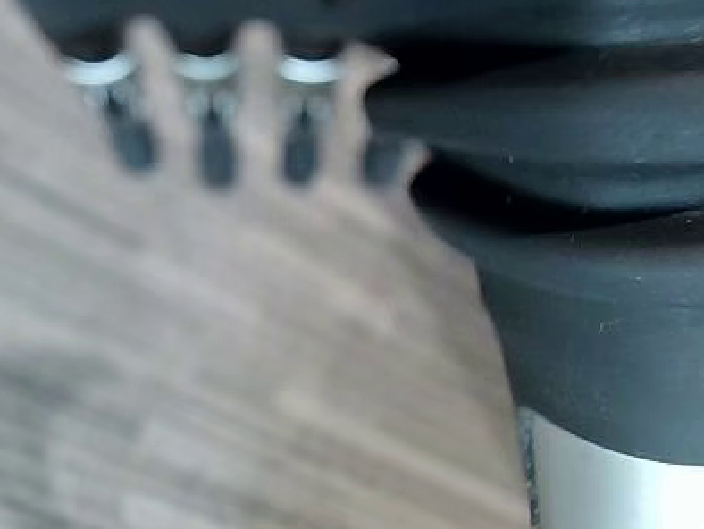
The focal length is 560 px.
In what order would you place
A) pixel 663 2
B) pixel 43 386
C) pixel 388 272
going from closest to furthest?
pixel 663 2 < pixel 43 386 < pixel 388 272

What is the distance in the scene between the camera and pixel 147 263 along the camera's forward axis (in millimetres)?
431

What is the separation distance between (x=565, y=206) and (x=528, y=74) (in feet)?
0.06

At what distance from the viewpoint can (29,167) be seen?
40.6 centimetres

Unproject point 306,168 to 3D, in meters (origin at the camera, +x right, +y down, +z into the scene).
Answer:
(-0.013, -0.027, 0.158)

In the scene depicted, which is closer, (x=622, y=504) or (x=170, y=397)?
(x=622, y=504)

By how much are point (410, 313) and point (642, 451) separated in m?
0.49

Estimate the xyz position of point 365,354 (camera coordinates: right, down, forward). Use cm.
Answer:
(1.2, 8.5, 52.7)

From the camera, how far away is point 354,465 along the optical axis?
0.47 meters

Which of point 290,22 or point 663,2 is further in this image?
point 290,22

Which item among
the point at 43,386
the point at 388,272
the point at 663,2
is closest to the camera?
the point at 663,2

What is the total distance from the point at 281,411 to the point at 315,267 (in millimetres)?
149

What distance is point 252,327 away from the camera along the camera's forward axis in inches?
18.30

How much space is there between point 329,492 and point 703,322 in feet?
1.34

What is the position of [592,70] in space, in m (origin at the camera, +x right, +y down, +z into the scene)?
(0.024, -0.020, 0.062)

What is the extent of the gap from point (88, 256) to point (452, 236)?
384 millimetres

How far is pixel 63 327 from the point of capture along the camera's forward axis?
1.212 ft

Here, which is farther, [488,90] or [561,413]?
[561,413]

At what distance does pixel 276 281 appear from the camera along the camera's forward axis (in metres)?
0.50

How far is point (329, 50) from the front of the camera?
0.11m

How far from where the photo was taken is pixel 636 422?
0.302 ft

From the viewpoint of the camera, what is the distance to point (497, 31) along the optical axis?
6.8 centimetres

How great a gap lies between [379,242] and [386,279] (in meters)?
0.04
